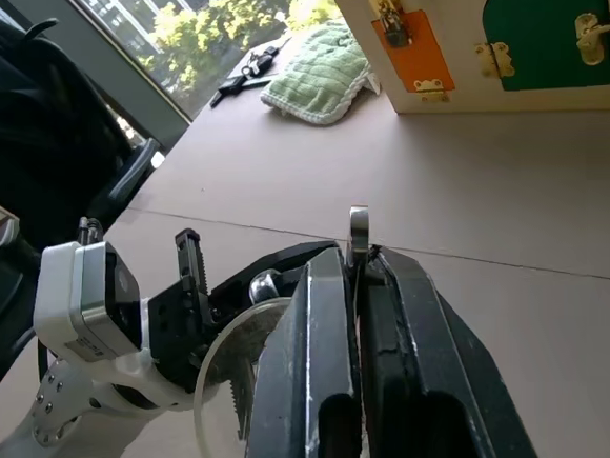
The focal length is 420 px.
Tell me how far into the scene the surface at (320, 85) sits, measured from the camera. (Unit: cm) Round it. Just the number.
47
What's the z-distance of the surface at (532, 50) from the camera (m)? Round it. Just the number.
0.26
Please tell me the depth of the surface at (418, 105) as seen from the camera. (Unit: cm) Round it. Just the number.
37
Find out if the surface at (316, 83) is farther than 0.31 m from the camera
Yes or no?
yes
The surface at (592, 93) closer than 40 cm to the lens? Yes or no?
yes
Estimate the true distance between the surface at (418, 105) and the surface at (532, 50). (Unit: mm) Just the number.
119
